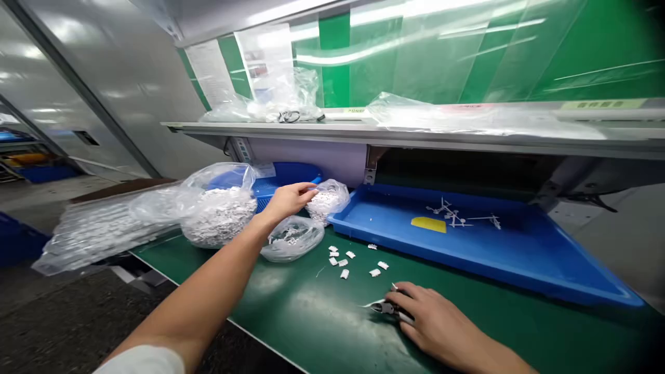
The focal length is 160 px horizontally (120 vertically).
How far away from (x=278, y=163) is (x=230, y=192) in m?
0.394

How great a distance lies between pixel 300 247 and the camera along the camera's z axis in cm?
41.8

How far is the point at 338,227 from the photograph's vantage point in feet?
1.583

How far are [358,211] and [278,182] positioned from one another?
0.433m

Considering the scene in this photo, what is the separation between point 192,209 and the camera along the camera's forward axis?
0.347 meters

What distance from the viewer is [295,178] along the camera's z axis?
0.752 m

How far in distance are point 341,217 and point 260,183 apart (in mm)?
469

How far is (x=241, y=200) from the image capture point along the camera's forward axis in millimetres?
431

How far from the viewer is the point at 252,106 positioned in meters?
0.521

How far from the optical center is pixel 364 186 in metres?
0.738

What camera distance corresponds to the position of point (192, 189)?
382mm

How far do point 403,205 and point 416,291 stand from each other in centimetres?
40.1

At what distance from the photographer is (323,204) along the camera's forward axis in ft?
1.735

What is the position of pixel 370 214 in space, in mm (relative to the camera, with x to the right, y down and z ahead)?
(111, 129, 584)

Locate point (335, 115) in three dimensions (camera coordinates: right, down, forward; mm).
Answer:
(-14, -322, 558)

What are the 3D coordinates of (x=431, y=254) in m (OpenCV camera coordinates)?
(0.210, 0.202, 0.374)
